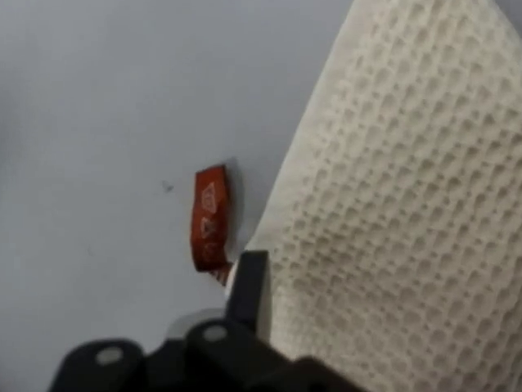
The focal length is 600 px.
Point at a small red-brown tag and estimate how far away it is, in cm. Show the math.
Location: (209, 223)
Edges: (209, 168), (210, 273)
Size in pixels = √((210 - 209)² + (273 - 168)²) = 105 px
Physical size ≈ 3.3 cm
Depth = focal length · physical size / size in pixels = 600 · 3.3 / 105 = 18.9 cm
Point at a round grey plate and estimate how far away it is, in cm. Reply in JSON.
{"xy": [74, 56], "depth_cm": 17.1}
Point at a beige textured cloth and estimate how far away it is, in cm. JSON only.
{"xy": [482, 158], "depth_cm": 14.3}
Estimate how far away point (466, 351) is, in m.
0.152
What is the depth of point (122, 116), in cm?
17.9
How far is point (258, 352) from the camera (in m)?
0.105
